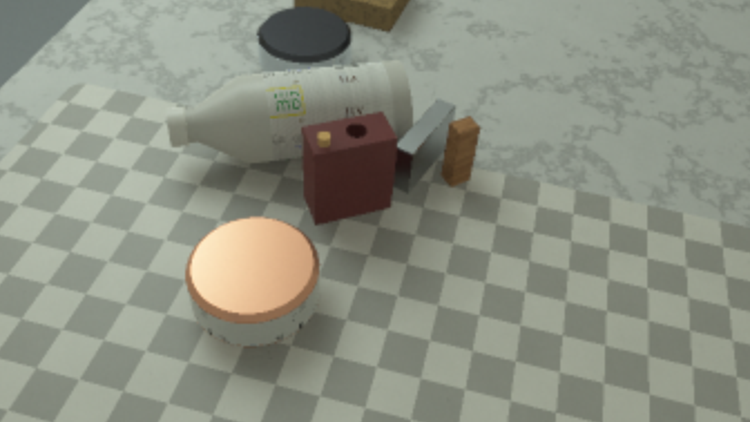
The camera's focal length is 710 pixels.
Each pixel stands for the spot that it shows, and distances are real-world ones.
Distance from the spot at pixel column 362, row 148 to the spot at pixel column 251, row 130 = 9.1 centimeters
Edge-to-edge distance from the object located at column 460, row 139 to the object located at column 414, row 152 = 1.1 centimeters
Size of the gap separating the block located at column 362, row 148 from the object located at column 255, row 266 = 3.0 centimeters
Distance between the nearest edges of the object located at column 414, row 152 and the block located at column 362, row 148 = 0.7 centimeters
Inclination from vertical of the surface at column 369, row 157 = 1°
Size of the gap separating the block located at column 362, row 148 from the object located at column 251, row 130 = 1.7 centimeters
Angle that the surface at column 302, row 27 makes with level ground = 0°
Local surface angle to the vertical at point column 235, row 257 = 90°
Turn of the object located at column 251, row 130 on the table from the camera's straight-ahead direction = 73°
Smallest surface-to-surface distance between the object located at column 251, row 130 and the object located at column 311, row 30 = 3.6 centimeters
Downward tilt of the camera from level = 48°
